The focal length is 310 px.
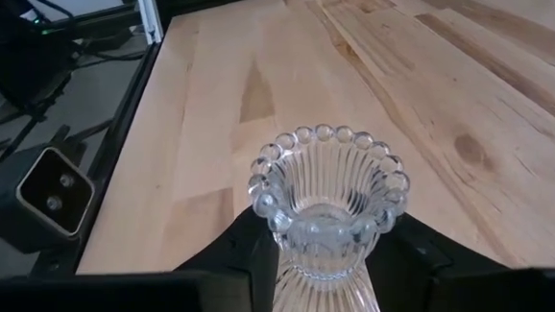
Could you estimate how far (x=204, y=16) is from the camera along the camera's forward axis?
1.735 ft

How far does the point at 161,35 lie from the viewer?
0.493 metres

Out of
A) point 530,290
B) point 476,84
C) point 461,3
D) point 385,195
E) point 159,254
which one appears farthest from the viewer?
point 461,3

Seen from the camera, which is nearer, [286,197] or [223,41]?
[286,197]

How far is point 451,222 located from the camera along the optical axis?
0.531 ft

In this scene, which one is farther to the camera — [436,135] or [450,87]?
[450,87]

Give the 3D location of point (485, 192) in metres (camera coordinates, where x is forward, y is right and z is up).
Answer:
(0.170, 0.118, -0.021)

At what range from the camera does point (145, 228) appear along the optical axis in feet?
0.689

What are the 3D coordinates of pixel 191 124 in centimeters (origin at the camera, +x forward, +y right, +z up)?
(29.2, -7.9, 2.9)

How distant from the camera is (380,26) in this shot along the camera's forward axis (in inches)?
14.11

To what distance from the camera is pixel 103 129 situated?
0.322 meters

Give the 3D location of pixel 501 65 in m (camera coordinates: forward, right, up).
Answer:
(0.253, 0.191, 0.077)

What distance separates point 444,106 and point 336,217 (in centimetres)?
17.6

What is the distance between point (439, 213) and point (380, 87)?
135mm

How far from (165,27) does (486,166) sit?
1.668ft

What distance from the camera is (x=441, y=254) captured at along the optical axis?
0.062 meters

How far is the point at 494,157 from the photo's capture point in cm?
18.6

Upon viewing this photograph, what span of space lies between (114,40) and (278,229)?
1.862ft

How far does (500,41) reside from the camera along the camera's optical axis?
0.923 ft

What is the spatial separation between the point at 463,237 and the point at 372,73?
0.179m

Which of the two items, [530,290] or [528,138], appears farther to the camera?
[528,138]

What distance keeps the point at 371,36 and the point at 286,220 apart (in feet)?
1.063

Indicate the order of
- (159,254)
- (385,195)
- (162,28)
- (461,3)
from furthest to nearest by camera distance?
(162,28), (461,3), (159,254), (385,195)
